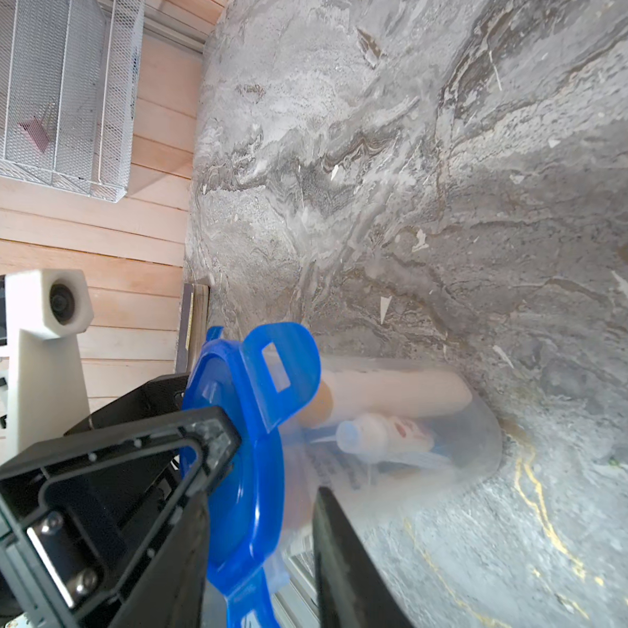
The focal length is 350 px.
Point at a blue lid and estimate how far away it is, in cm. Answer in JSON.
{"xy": [258, 376], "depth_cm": 11.7}
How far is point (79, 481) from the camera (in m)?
0.126
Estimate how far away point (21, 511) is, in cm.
11.7
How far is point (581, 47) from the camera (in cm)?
16.6
